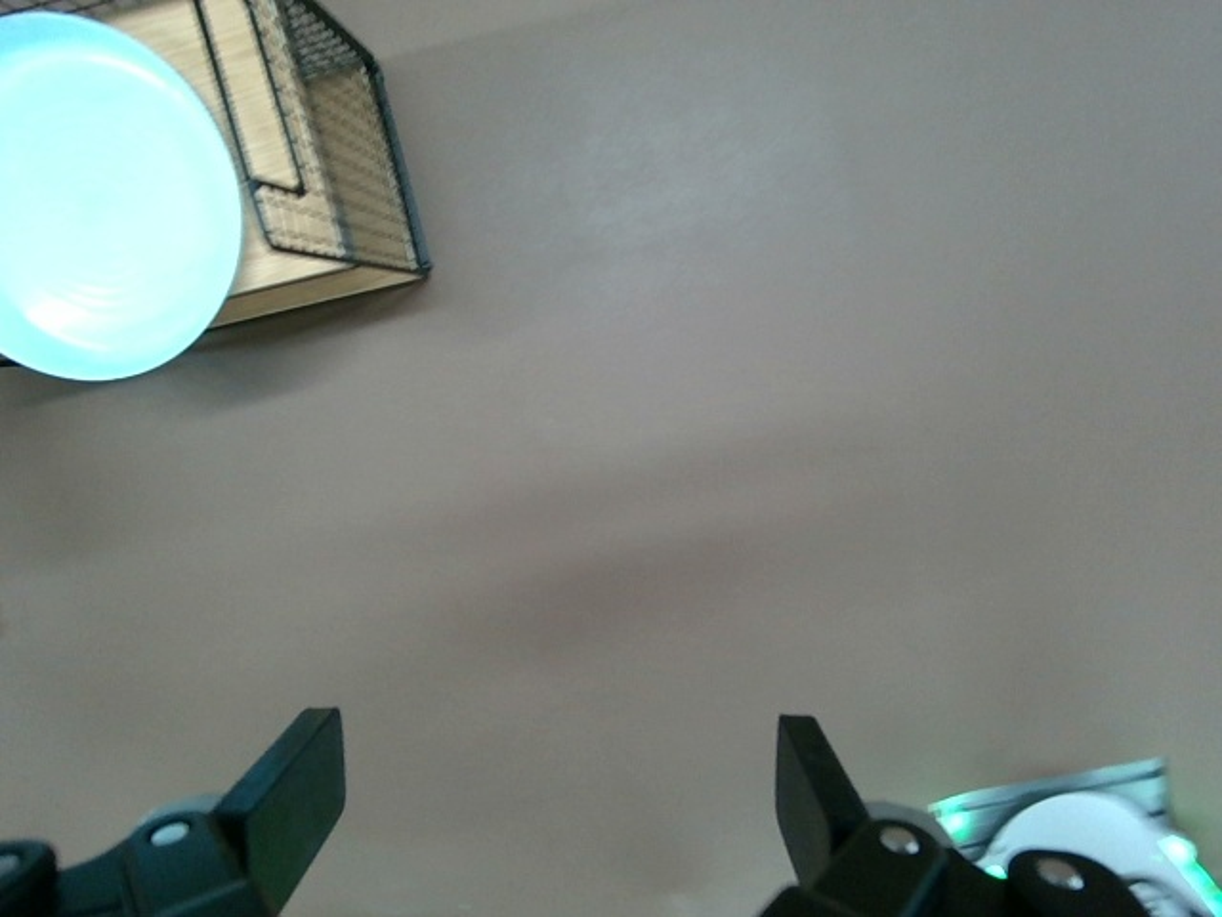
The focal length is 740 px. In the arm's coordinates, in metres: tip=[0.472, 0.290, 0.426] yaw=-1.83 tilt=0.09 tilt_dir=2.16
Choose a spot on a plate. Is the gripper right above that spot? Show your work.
Plate: at (121, 195)
Spot straight below the gripper: (630, 436)
Error right in the picture ≈ -0.275 m
Error up in the picture ≈ 0.161 m
Picture right, in the arm's axes = (cos(yaw), sin(yaw)) = (cos(-1.83), sin(-1.83)) = (-0.256, -0.967)
Picture up, in the arm's axes = (-sin(yaw), cos(yaw)) = (0.967, -0.256)
Move = error right * picture right + error up * picture up = -0.275 * (-0.256, -0.967) + 0.161 * (0.967, -0.256) = (0.226, 0.225) m
Target = tip + move = (0.472, 0.290) + (0.226, 0.225) = (0.698, 0.515) m
Length of the move = sqrt(0.226^2 + 0.225^2) = 0.319 m
Lined up (within 0.02 m)? 0.319 >= 0.02, so no
